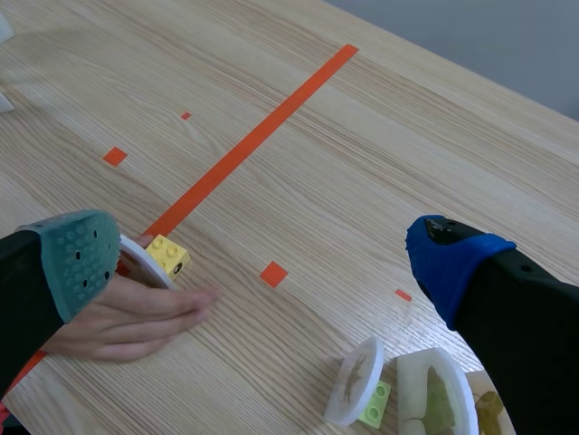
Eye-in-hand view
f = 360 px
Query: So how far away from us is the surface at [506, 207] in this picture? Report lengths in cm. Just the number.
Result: 38.1
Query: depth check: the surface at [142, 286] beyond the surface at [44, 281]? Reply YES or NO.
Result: YES
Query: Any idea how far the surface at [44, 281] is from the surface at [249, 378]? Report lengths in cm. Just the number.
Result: 23.6
